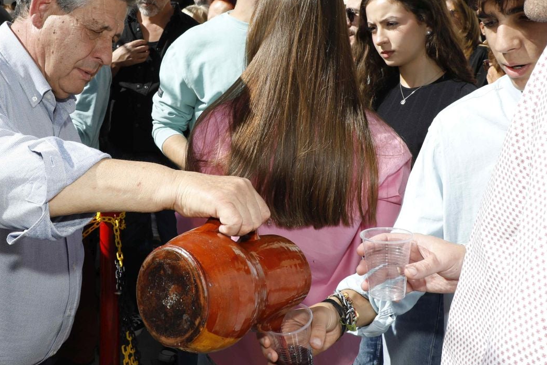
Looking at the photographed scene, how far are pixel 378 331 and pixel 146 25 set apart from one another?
135 inches

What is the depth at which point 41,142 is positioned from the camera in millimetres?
1184

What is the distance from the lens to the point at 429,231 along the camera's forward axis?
6.96 ft

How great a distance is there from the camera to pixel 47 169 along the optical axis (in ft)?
3.77

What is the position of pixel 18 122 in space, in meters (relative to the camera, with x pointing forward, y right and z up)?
(1.65, -0.73, 0.17)

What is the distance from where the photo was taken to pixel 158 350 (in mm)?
4366

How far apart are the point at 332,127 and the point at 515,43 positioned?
2.25 ft

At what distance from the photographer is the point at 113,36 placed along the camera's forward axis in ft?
5.94

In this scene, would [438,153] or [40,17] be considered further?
[438,153]

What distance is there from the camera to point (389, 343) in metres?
2.50

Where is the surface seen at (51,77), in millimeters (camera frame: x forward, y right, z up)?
(1772, -676, 321)

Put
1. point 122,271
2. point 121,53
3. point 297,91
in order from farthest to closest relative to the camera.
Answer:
point 121,53, point 122,271, point 297,91

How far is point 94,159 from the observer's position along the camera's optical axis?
3.99ft

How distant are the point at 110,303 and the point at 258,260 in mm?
2444

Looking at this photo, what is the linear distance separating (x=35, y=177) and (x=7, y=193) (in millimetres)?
68

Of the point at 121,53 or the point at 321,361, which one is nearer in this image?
the point at 321,361

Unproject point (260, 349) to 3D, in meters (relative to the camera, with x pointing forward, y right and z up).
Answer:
(2.00, -0.05, -0.53)

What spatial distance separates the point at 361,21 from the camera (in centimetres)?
376

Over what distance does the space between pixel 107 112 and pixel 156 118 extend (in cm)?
83

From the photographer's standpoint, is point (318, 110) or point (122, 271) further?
point (122, 271)

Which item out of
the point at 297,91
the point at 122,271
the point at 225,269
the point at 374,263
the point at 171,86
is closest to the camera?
the point at 225,269

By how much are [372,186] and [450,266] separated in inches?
18.1

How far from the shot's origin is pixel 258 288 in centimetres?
136
